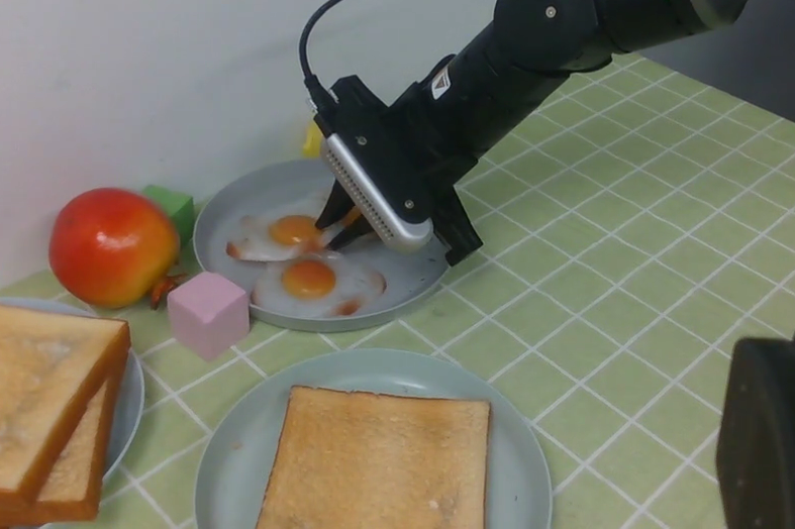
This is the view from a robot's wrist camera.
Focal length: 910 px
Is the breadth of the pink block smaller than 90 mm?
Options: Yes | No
Yes
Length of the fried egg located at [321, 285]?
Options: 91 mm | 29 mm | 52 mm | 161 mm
91 mm
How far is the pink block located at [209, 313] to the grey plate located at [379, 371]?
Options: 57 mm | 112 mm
112 mm
